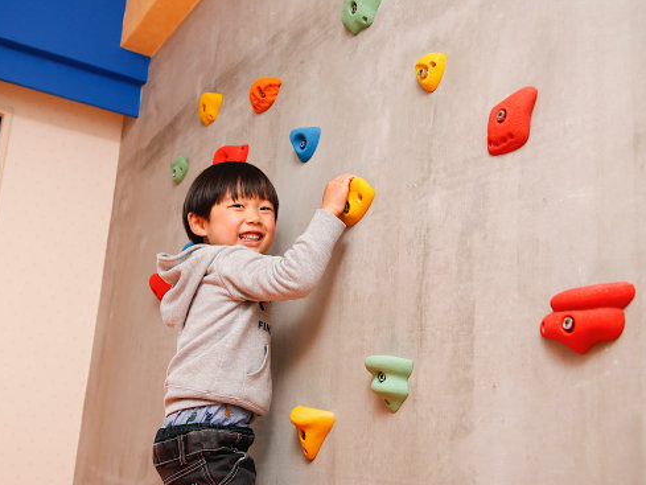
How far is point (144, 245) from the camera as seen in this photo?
8.79ft

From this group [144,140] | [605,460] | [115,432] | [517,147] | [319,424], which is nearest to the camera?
[605,460]

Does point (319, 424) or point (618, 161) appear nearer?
point (618, 161)

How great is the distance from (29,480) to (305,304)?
183cm

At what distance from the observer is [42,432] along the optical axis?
2860 mm

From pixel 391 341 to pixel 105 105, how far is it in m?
2.13

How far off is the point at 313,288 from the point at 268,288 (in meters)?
0.13

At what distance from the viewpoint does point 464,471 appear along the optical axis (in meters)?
1.12

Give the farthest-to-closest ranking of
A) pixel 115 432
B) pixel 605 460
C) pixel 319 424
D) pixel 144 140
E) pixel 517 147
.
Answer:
pixel 144 140, pixel 115 432, pixel 319 424, pixel 517 147, pixel 605 460

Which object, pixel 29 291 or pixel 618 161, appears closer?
pixel 618 161

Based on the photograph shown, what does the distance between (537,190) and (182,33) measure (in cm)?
202

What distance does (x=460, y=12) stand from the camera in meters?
1.37

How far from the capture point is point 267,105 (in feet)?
6.55

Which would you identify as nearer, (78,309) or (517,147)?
(517,147)

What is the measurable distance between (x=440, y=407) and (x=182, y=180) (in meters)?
1.53

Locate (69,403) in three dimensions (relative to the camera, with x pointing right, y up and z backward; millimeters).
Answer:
(-1046, -665, -2929)

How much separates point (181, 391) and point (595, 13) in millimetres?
1063

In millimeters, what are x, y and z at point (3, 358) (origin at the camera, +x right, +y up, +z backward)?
(-1280, -465, -2850)

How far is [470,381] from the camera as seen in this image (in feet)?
3.77

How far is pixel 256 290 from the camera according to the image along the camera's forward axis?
4.86 ft

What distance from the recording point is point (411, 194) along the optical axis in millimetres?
1376

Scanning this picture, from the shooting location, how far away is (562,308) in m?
1.02

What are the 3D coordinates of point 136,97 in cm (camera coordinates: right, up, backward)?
(-81, 63, -311)
